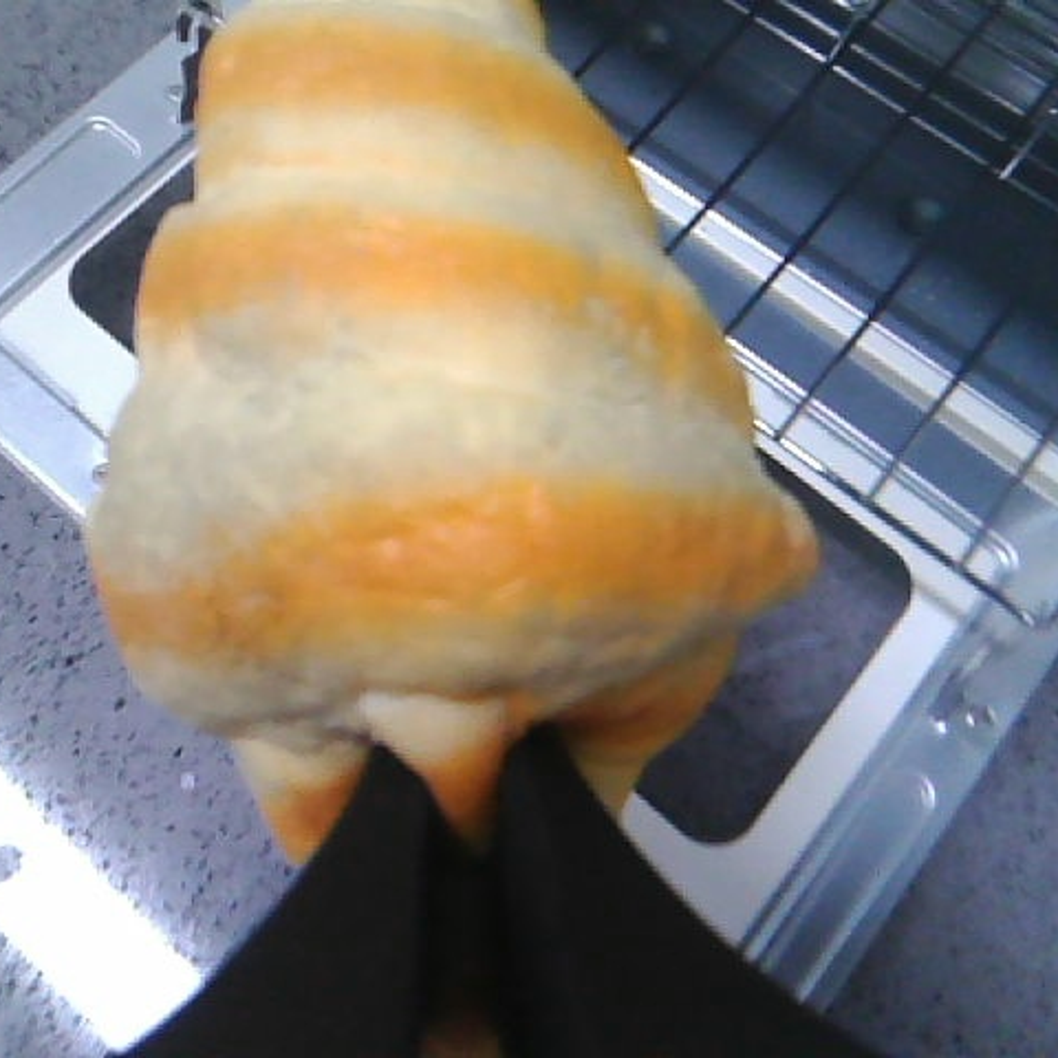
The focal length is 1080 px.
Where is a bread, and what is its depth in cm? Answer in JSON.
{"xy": [417, 439], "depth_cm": 9.1}
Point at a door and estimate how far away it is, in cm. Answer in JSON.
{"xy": [902, 726], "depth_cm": 25.9}
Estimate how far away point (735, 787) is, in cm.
25.7
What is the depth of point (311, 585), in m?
0.090
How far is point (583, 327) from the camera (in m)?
0.099
